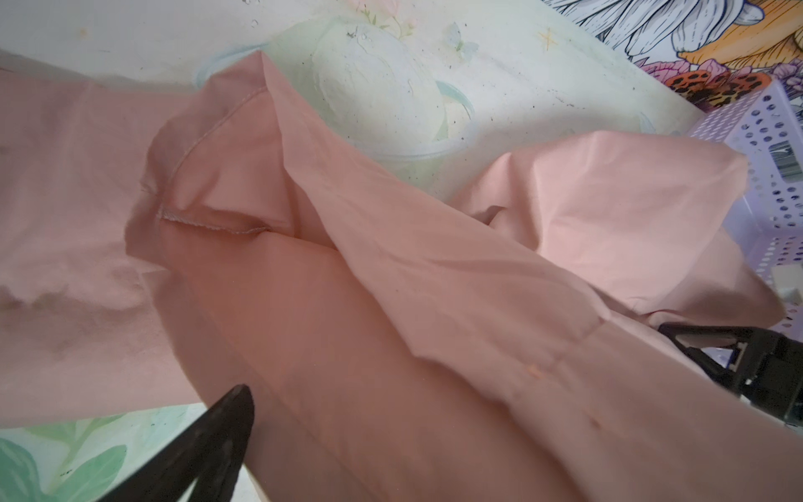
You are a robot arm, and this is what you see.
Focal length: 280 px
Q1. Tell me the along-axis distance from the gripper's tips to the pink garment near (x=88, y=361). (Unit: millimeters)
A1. 58

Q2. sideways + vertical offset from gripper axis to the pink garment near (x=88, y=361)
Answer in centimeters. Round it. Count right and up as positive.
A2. (-17, -4)

